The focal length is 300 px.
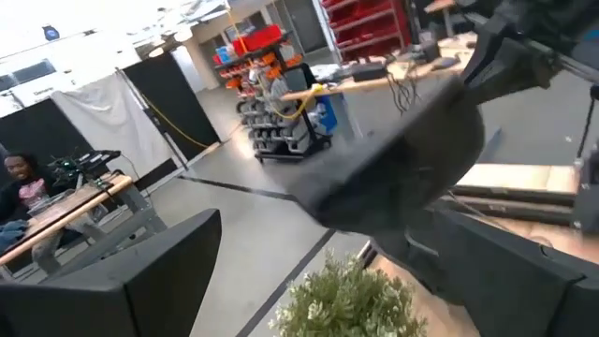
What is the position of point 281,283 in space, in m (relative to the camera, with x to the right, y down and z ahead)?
(-0.136, 0.731, 1.978)

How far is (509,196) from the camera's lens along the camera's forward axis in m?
0.623

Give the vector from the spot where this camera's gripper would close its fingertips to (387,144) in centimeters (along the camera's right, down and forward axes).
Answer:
(7.1, -4.4, 17.7)

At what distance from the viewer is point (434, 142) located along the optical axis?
30.1cm

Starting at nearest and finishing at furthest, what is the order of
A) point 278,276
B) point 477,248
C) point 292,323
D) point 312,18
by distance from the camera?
point 477,248 < point 292,323 < point 278,276 < point 312,18

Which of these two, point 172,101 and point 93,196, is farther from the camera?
point 172,101

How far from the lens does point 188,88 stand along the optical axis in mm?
4618

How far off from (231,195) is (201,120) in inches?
75.26

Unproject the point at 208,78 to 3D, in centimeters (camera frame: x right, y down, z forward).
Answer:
(-156.3, -155.3, 503.6)

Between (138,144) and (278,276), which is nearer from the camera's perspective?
(278,276)

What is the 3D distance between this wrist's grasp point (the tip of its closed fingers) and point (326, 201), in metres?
0.177

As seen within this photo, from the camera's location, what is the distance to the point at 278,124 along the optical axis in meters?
3.259

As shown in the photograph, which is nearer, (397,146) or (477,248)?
(477,248)

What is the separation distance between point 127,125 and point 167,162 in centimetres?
71.9

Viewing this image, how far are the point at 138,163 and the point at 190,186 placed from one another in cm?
80.4

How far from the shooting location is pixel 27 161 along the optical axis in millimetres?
2810

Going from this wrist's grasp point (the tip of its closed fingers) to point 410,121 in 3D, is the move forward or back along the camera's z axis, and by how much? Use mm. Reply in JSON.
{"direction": "forward", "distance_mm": 179}

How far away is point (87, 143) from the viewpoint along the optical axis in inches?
148.15

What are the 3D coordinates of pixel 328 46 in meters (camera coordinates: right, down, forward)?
(0.516, -2.390, 5.778)

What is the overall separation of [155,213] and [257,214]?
0.874 metres

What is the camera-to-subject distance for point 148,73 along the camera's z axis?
4.220 metres

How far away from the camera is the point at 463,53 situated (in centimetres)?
183.4

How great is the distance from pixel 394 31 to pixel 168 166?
4145 millimetres

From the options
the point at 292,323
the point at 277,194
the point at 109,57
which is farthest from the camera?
the point at 109,57

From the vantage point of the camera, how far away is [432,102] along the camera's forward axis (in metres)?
0.286

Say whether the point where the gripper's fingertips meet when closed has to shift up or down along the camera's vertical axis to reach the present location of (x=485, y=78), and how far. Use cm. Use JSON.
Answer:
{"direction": "up", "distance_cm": 10.6}

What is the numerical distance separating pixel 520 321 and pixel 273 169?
3.529 metres
